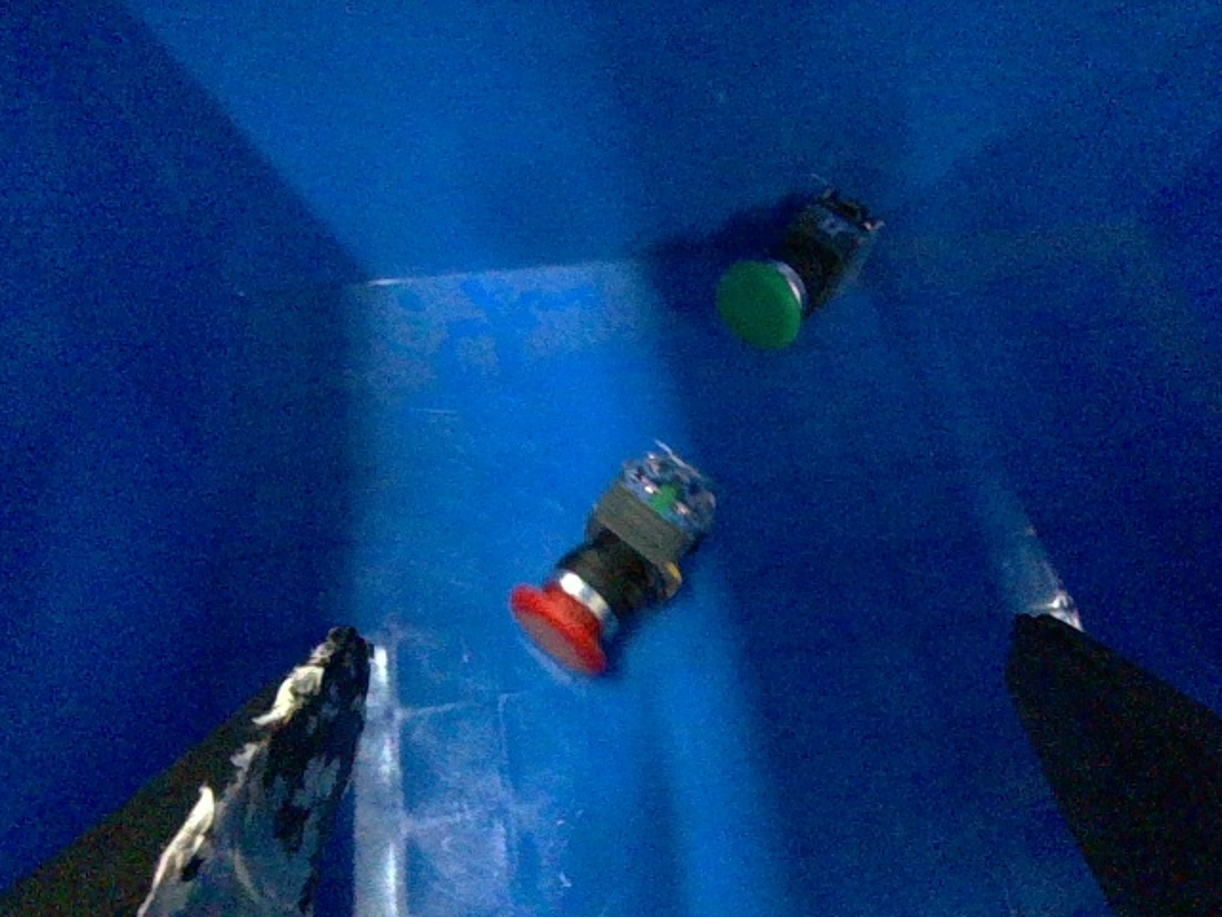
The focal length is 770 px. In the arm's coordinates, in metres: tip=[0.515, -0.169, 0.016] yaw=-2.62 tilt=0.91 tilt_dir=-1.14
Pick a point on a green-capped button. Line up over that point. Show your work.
Green-capped button: at (764, 304)
Going straight down, the gripper lands at: (609, 728)
Error right in the image ≈ 0.059 m
Error up in the image ≈ 0.149 m
Image right, in the arm's axes = (cos(yaw), sin(yaw)) = (cos(-2.62), sin(-2.62)) = (-0.867, -0.498)
Image up, in the arm's axes = (-sin(yaw), cos(yaw)) = (0.498, -0.867)
Move = error right × image right + error up × image up = 0.059 × (-0.867, -0.498) + 0.149 × (0.498, -0.867) = (0.023, -0.159) m
Goal = tip + move = (0.515, -0.169) + (0.023, -0.159) = (0.538, -0.328) m
Distance to move = √(0.023² + (-0.159)²) = 0.161 m
Lined up already (within 0.02 m)? 0.161 ≥ 0.02, so no
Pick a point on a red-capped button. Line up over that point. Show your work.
Red-capped button: at (615, 562)
Going straight down, the gripper lands at: (609, 728)
Error right in the image ≈ 0.000 m
Error up in the image ≈ 0.047 m
Image right, in the arm's axes = (cos(yaw), sin(yaw)) = (cos(-2.62), sin(-2.62)) = (-0.867, -0.498)
Image up, in the arm's axes = (-sin(yaw), cos(yaw)) = (0.498, -0.867)
Move = error right × image right + error up × image up = 0.000 × (-0.867, -0.498) + 0.047 × (0.498, -0.867) = (0.023, -0.041) m
Goal = tip + move = (0.515, -0.169) + (0.023, -0.041) = (0.538, -0.210) m
Distance to move = √(0.023² + (-0.041)²) = 0.047 m
Lined up already (within 0.02 m)? 0.047 ≥ 0.02, so no
